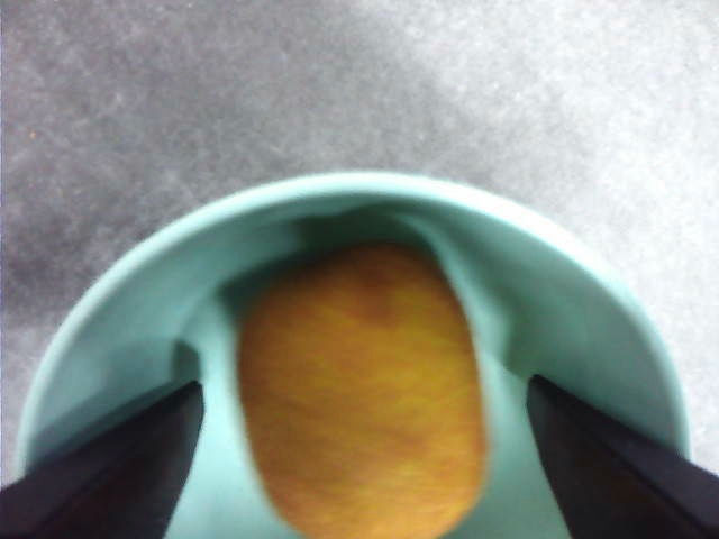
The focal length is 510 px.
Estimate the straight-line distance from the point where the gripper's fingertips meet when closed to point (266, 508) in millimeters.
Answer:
44

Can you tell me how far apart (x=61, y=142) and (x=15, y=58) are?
2.2cm

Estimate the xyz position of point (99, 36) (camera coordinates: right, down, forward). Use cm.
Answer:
(-6.6, -5.7, 12.5)

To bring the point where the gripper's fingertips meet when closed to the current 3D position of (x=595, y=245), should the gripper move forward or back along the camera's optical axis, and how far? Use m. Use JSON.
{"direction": "forward", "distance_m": 0.023}

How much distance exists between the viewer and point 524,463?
0.424ft

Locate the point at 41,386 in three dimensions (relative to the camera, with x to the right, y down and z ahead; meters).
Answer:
(-0.052, 0.018, 0.081)

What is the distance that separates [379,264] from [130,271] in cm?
4.7

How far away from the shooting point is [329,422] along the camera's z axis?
0.324 ft

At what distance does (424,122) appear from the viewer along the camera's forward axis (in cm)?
13.6

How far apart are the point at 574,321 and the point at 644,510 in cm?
3.5

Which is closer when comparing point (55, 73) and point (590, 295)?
point (590, 295)

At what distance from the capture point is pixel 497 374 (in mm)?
137

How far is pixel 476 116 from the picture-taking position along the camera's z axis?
0.448ft

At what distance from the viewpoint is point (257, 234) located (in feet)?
0.32

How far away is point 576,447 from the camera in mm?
98

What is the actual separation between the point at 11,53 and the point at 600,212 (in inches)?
6.25

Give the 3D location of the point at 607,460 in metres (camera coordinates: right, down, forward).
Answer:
(0.041, 0.033, 0.088)

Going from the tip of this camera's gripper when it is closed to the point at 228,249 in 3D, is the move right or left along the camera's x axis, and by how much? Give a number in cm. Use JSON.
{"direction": "left", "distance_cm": 2.8}

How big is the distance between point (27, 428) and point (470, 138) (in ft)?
0.38

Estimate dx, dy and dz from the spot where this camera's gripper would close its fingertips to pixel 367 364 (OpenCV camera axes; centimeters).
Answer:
(-0.1, -1.1, -2.3)

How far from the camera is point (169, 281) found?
9.6 centimetres

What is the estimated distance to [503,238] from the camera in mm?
98

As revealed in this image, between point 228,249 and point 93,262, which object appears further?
point 93,262

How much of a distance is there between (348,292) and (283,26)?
73 mm
